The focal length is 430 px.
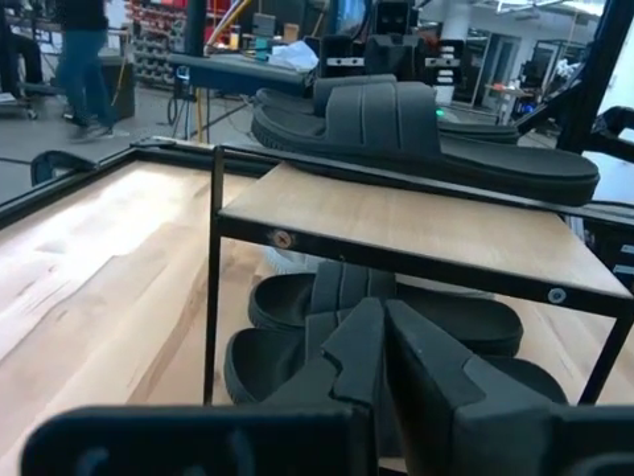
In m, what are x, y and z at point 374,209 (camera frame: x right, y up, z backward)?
(0.033, 0.016, -0.245)

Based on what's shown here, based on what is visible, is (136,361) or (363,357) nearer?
(363,357)

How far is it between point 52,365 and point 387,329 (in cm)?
33.1

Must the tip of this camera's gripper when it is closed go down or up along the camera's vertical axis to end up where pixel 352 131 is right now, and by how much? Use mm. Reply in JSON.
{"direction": "up", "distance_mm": 104}

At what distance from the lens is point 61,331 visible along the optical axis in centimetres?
36.3

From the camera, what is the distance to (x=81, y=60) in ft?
10.31

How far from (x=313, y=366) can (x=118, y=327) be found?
35.2 centimetres

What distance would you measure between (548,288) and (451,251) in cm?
4.9

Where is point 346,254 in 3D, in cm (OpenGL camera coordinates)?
(1.5, -0.8, -20.9)

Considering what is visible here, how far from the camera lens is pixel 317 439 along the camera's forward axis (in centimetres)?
3.5

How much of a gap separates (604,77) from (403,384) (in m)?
0.74

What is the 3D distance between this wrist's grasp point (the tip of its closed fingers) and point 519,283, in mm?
120

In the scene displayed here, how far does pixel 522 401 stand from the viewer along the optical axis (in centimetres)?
5.6

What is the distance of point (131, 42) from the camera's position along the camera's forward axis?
11.918 ft

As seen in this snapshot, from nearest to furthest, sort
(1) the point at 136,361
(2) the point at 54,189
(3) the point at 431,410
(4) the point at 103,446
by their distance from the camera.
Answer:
1. (4) the point at 103,446
2. (3) the point at 431,410
3. (1) the point at 136,361
4. (2) the point at 54,189

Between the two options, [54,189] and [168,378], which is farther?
[54,189]

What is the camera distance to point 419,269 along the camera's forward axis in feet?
0.67

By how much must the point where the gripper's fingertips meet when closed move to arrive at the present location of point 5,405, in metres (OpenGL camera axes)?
(-0.226, -0.092, -0.190)

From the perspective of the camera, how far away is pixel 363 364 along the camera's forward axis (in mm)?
69

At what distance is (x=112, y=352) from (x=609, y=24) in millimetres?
754

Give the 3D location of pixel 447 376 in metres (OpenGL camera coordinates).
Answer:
(0.020, -0.022, -0.065)

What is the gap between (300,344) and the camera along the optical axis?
0.30 m

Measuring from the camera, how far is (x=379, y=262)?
208mm

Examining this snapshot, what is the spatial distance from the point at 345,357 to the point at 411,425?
0.068 feet

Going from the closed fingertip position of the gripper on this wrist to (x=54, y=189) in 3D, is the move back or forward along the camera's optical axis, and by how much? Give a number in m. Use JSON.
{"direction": "forward", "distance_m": 0.494}

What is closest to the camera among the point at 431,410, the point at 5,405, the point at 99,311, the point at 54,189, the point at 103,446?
the point at 103,446

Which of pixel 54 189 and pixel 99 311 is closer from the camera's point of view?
pixel 99 311
